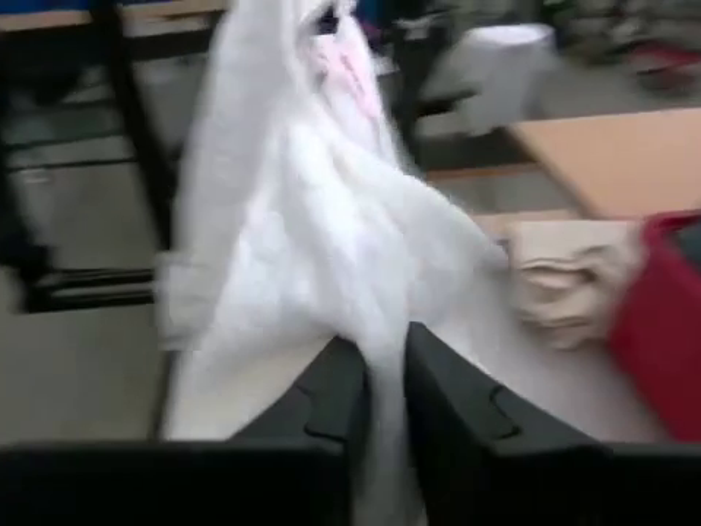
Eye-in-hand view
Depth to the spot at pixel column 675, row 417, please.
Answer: I'd say 22.9 inches.
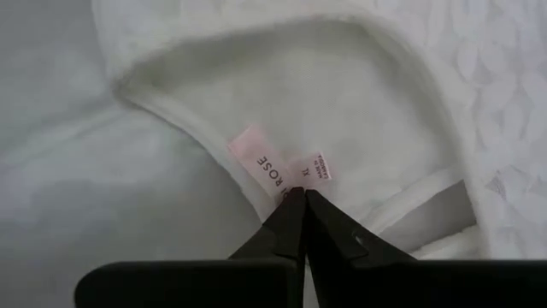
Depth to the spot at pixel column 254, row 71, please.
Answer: I'd say 4.1 inches.
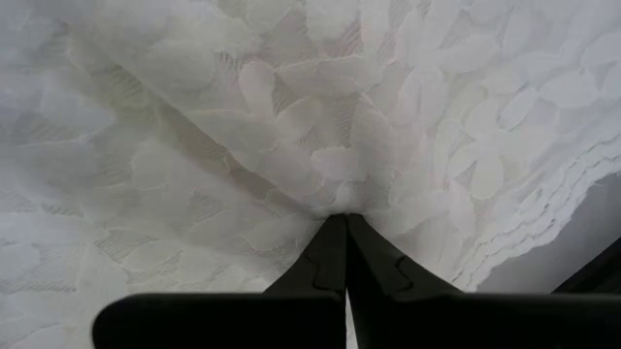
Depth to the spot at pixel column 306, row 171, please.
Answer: I'd say 3.9 inches.
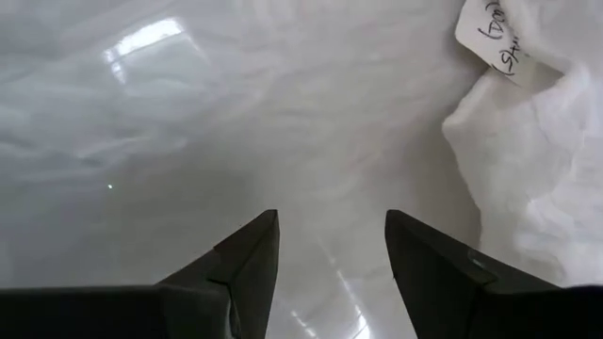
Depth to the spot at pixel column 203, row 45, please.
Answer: I'd say 4.2 inches.
